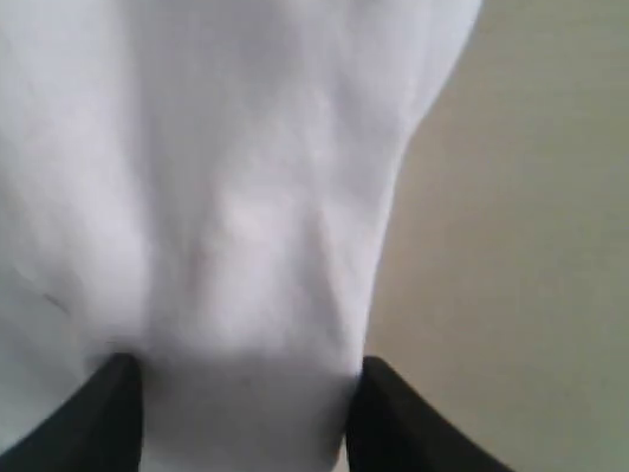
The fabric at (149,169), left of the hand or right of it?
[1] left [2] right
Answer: 1
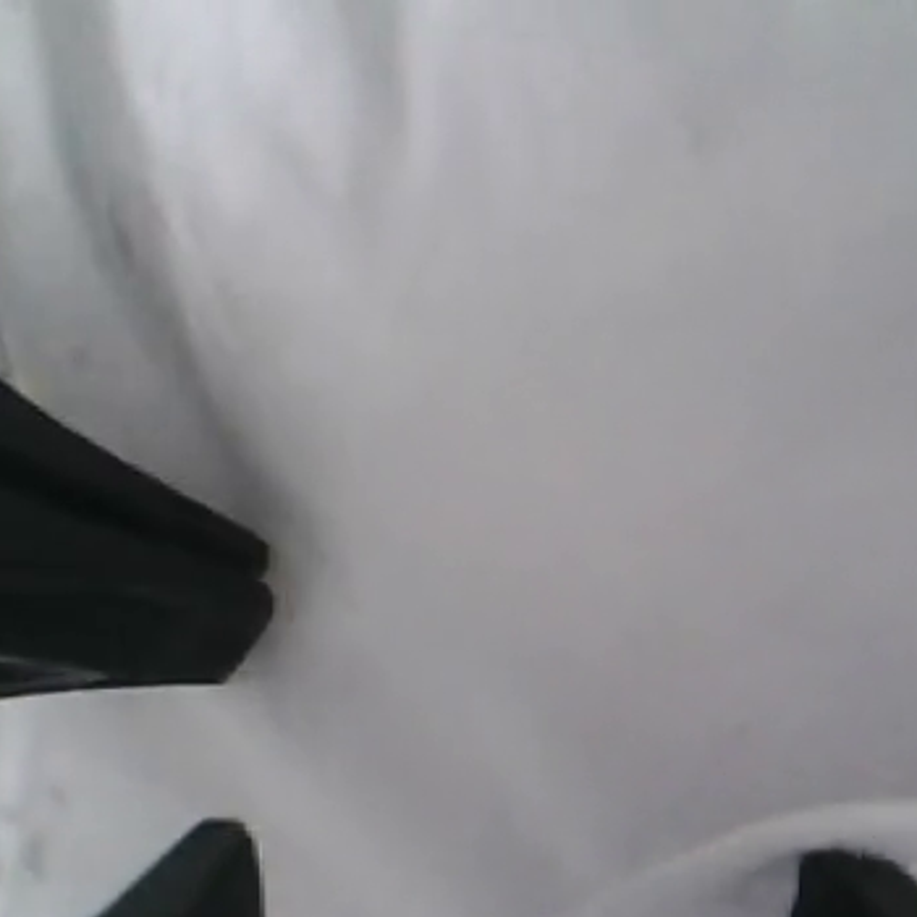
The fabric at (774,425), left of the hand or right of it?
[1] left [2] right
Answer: 2
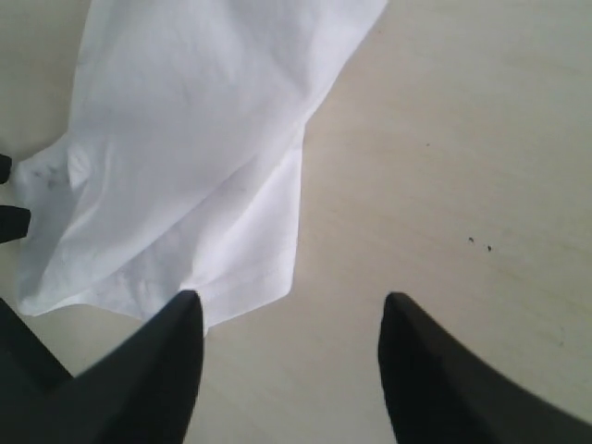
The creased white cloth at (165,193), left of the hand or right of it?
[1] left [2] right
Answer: 1
